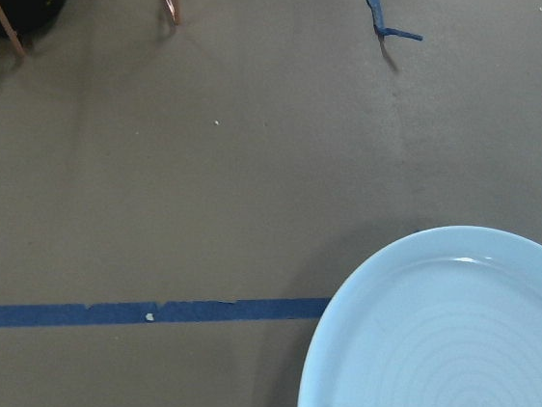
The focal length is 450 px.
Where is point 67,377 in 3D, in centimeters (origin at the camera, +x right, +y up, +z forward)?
(-8.9, -7.6, 19.5)

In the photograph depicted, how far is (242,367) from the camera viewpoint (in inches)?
8.21

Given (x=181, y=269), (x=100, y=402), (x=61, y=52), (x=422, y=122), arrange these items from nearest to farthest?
(x=100, y=402) < (x=181, y=269) < (x=61, y=52) < (x=422, y=122)

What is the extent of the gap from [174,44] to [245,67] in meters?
0.04

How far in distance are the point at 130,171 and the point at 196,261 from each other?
0.06 metres

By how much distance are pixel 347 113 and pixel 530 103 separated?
0.13 metres

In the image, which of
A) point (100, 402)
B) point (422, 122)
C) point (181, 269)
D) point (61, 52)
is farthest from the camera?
point (422, 122)

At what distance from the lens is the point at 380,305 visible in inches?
8.84

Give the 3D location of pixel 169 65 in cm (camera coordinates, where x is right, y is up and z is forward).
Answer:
(-5.9, 8.0, 25.9)

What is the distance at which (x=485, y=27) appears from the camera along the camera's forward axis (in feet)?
1.03

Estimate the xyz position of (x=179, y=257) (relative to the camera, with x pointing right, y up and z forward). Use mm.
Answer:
(-45, -27, 222)

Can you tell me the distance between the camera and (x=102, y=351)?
20.1cm

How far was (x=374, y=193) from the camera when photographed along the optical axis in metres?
0.25

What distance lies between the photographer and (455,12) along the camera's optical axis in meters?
0.31

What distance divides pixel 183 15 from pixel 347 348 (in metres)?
0.21

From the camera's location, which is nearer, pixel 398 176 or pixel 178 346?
pixel 178 346

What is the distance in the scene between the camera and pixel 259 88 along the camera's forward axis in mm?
264

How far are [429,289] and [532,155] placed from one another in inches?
4.72

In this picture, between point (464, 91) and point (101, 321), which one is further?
point (464, 91)

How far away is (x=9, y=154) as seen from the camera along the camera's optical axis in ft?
0.74

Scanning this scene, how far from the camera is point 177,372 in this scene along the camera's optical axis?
20.3 centimetres

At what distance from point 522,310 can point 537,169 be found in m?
0.09
